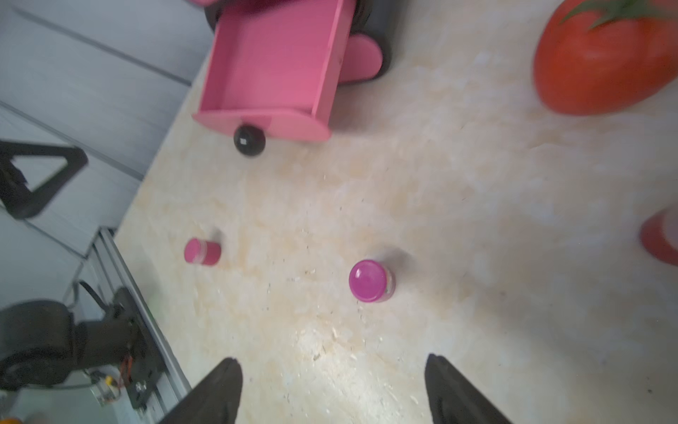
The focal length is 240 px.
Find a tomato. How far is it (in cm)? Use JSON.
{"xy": [604, 66], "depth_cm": 13.5}
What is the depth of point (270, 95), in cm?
24.1
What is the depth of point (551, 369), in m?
0.155
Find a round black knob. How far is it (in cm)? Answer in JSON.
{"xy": [248, 137], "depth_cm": 22.8}
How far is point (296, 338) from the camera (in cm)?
25.1
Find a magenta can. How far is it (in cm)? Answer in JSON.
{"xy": [370, 278], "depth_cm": 19.3}
